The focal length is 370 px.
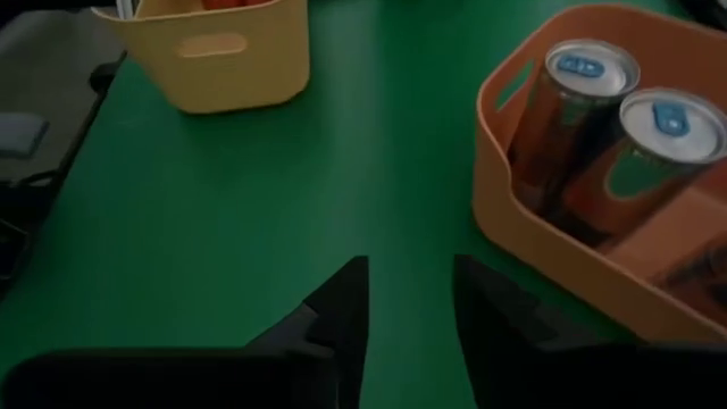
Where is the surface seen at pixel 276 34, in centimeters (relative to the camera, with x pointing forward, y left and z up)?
(32.6, 8.0, 15.1)

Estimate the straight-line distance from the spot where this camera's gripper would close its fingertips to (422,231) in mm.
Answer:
209

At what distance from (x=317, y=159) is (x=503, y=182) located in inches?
7.50

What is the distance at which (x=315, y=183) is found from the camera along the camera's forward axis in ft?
1.140

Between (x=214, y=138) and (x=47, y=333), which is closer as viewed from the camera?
(x=47, y=333)

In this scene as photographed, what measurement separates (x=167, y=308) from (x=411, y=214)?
0.212 m

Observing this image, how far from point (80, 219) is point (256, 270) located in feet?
0.601

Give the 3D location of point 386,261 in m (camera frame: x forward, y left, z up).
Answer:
(0.300, -0.017, -0.046)

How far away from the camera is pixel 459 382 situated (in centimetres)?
24.9

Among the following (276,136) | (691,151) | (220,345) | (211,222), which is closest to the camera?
(691,151)

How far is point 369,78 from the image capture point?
42.6 centimetres

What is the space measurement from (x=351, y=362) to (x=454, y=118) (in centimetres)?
34.7

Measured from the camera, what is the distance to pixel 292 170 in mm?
357

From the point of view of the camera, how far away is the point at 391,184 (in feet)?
1.124

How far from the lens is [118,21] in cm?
29.3

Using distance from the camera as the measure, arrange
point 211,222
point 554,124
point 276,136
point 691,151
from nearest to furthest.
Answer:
1. point 691,151
2. point 554,124
3. point 211,222
4. point 276,136

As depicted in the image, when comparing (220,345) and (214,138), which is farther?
(214,138)

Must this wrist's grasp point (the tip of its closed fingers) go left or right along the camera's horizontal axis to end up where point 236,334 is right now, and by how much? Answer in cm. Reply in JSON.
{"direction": "left", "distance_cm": 10.7}

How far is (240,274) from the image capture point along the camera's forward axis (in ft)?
0.987

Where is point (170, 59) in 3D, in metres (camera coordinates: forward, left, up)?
(0.328, 0.175, 0.130)

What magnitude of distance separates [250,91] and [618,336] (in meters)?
0.379

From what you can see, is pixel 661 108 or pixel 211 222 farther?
pixel 211 222

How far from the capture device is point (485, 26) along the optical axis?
47.1 centimetres

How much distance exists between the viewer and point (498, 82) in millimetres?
248

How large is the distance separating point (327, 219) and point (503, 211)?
14.7 cm

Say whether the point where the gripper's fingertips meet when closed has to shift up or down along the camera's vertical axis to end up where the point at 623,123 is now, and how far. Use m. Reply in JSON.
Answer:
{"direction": "up", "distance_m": 0.061}

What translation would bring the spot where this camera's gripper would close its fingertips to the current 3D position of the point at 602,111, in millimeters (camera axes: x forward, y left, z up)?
(100, -124, 72)
